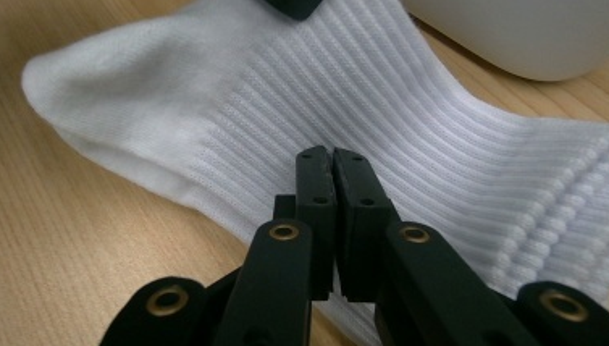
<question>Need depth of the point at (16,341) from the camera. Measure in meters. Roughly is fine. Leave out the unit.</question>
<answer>0.10</answer>
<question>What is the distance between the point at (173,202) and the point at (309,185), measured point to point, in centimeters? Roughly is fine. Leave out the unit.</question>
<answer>5</answer>
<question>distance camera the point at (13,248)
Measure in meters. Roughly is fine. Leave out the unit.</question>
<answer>0.11</answer>
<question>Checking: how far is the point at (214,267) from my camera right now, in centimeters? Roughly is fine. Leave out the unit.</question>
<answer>11</answer>
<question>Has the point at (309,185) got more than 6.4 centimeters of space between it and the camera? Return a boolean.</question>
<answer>True</answer>
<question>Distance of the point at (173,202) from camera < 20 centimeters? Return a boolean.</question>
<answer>True</answer>
